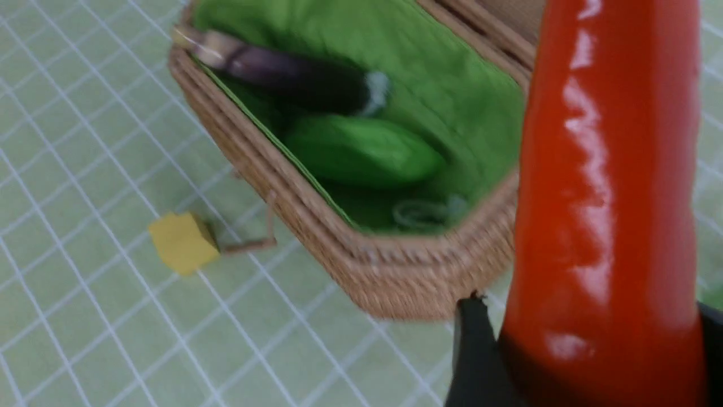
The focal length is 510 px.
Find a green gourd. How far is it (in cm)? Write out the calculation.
Pixel: (361, 152)
Opposite edges: (360, 188), (368, 119)
Size in the image = √((368 - 360)² + (188 - 119)²) = 69 px
True size ≈ 5.5 cm
Distance = focal length × true size / size in the image = 510 × 5.5 / 69 = 40.7 cm
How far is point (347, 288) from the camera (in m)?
0.361
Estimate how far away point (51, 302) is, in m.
0.427
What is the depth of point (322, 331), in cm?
39.1
